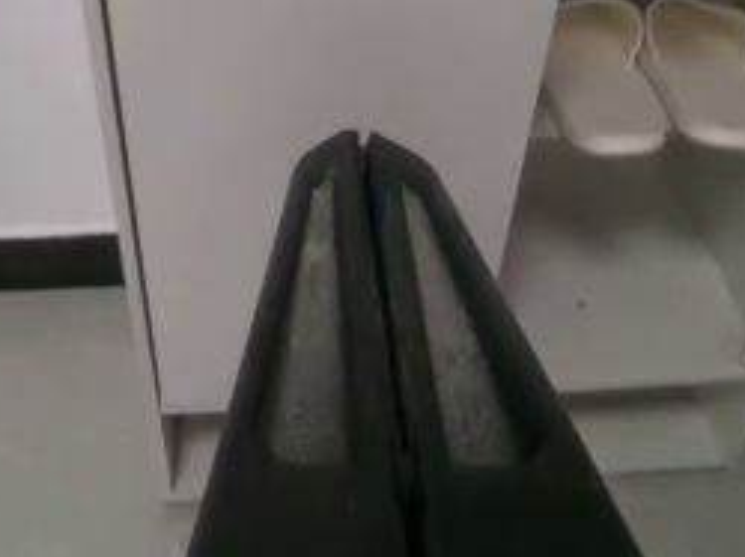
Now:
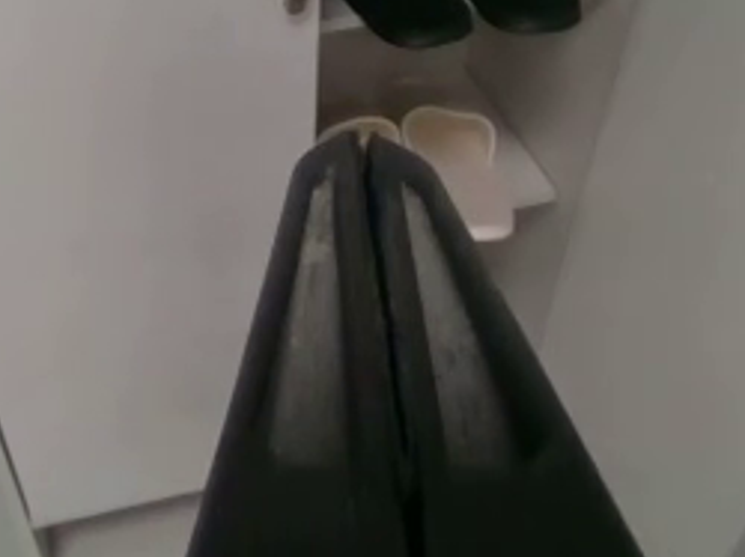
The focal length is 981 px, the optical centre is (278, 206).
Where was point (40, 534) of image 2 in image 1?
[168, 422]
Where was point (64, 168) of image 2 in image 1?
out of view
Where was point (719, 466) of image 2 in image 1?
out of view
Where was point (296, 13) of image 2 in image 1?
out of view
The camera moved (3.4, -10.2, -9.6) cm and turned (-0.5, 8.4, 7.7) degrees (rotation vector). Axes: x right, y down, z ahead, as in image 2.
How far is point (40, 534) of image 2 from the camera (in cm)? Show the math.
Same point in image 1: (168, 422)
Lens distortion: small
With the camera's turn undone = (168, 422) rotated by (0.5, -8.4, -7.7) degrees = (50, 441)
Parallax in y = 441 - 534 = -93 px
Pixels from centre = 441 - 206 = 235 px
Depth = (focal length * move down - pixels from centre * move ahead) / parallax = (981 * (-10.2) - 235 * (-9.6)) / (-93) = (-10006.2 - (-2256)) / (-93) = -7750.2 / (-93) = 83.3 cm
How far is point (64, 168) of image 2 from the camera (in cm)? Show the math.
Same point in image 1: out of view, so can't triangulate
Depth by eye ~ 56.0 cm
